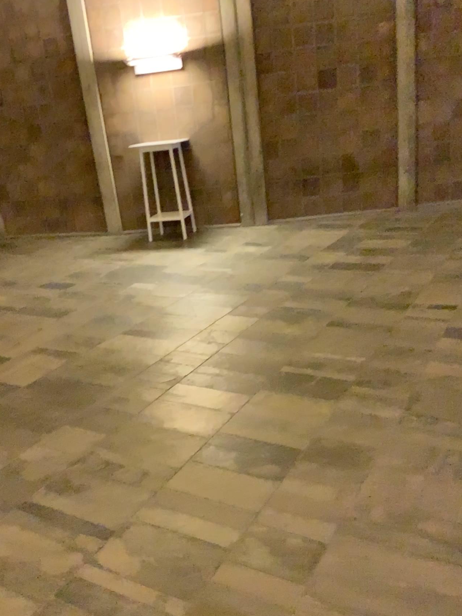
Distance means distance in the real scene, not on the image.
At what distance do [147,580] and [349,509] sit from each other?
77cm

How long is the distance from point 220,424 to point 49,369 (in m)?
1.42

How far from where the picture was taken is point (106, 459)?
266 centimetres

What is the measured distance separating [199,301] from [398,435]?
2.43m

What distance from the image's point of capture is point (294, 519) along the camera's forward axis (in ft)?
7.03

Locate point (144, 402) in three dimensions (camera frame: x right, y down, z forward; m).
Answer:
(-0.47, 0.52, 3.18)

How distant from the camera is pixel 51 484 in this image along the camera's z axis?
2.51 meters

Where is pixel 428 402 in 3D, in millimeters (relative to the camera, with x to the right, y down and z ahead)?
(964, 461, 2837)

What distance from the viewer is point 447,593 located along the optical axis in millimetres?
1749

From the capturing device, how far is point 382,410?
2817 mm

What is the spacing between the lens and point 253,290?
15.9 ft

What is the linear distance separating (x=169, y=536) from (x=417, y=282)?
3.22 m

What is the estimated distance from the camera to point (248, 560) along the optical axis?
197 centimetres

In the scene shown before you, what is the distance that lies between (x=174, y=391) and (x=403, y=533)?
159 cm

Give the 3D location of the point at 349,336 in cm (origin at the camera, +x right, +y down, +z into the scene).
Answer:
(76, 19, 373)

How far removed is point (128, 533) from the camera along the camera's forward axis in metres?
2.17

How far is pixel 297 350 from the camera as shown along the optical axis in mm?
3619

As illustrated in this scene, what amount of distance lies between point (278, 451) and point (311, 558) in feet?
2.20
